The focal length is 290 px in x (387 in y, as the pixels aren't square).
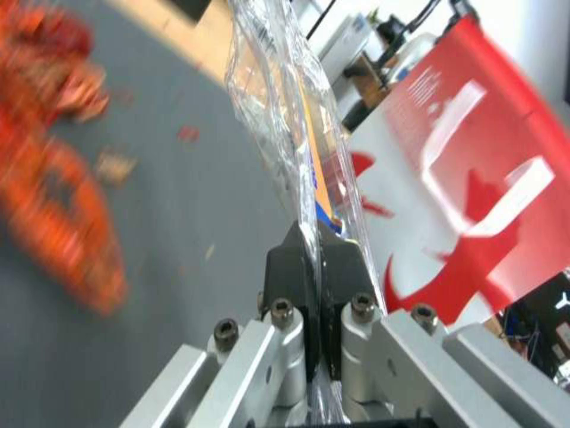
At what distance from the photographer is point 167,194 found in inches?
9.94

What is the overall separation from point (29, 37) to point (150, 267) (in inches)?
5.54

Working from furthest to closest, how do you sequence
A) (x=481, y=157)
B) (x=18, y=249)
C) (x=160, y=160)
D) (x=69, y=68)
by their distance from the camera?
1. (x=481, y=157)
2. (x=160, y=160)
3. (x=69, y=68)
4. (x=18, y=249)

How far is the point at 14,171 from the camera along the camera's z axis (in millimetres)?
147

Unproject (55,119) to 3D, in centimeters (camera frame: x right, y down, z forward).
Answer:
(-15.9, -5.1, 20.2)

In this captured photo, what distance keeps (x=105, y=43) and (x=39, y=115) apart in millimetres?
128

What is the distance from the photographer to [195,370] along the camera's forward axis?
8.0 centimetres

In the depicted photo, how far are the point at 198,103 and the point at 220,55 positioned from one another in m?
0.152

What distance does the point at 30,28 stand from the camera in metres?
0.198

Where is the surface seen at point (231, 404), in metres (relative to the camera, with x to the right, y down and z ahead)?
(-0.012, 0.033, 0.067)

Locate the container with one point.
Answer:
(278, 107)

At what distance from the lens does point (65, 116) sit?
211mm

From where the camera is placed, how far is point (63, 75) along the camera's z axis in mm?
201

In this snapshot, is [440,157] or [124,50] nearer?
[124,50]

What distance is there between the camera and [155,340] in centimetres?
18.9

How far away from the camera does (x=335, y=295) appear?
107 millimetres

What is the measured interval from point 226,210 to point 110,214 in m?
0.115

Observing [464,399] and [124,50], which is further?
[124,50]
